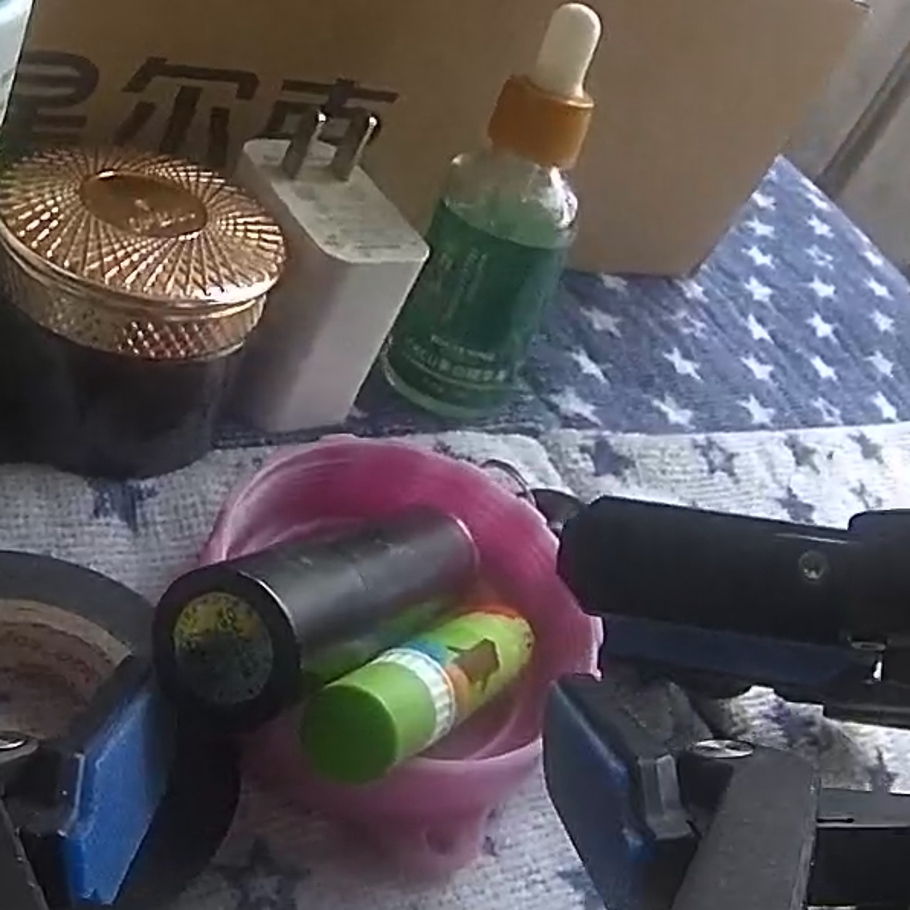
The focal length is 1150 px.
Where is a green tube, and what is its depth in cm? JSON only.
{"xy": [397, 704], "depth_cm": 15.6}
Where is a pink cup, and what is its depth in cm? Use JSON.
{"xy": [422, 816], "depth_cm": 17.6}
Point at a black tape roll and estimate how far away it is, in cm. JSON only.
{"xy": [49, 629], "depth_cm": 17.2}
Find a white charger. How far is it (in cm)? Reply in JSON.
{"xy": [354, 257], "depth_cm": 21.7}
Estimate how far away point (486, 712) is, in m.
0.189
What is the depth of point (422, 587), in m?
0.186
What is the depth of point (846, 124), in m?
1.134
